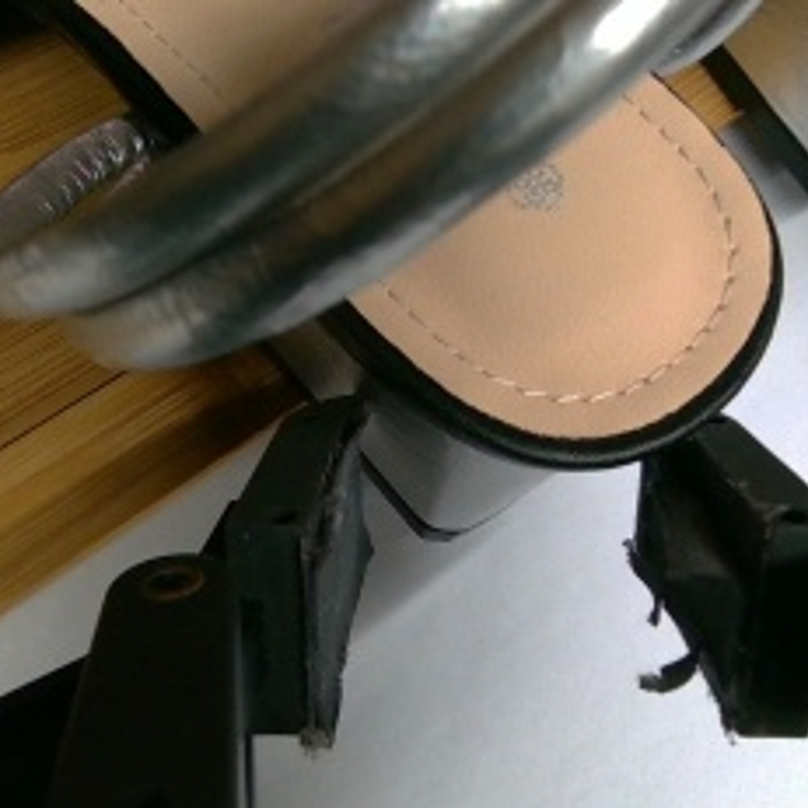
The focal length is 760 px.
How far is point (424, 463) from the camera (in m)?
0.088
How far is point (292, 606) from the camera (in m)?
0.068
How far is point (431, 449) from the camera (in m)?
0.083
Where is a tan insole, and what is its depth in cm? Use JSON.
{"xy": [578, 306], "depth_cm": 8.2}
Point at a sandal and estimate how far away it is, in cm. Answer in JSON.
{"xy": [547, 348], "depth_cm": 8.0}
